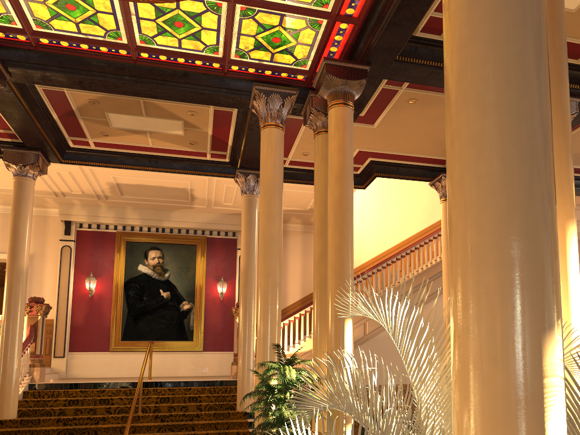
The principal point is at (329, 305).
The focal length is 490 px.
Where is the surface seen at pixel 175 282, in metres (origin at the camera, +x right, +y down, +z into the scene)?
(-4.52, -0.67, 14.48)

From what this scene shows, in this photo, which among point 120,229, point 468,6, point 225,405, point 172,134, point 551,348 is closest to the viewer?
point 551,348

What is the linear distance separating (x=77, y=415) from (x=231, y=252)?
23.2 ft

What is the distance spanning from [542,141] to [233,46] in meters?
6.31

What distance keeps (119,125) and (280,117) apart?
3.53 metres

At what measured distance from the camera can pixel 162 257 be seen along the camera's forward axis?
14.5 m

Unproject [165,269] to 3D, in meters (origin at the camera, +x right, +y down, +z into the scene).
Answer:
(-4.81, -1.05, 14.44)

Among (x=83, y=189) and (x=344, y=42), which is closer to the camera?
(x=344, y=42)

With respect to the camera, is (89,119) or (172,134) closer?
(89,119)

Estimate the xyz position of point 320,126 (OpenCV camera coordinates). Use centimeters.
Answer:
(-17, -271, 748)

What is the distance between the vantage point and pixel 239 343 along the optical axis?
10.00 meters

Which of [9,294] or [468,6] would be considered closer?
[468,6]

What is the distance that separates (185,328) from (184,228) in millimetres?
2983

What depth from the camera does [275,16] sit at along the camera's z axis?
6.14 m

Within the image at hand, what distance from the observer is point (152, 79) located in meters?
7.11

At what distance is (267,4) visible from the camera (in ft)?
19.4

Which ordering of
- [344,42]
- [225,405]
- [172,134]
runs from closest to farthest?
[344,42]
[172,134]
[225,405]

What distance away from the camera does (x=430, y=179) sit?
36.2 feet

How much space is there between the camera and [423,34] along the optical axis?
653cm

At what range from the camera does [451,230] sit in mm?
1661

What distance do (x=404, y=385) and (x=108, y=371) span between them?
322 inches

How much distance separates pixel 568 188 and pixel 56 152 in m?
9.76

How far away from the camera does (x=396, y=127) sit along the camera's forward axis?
9.11 m
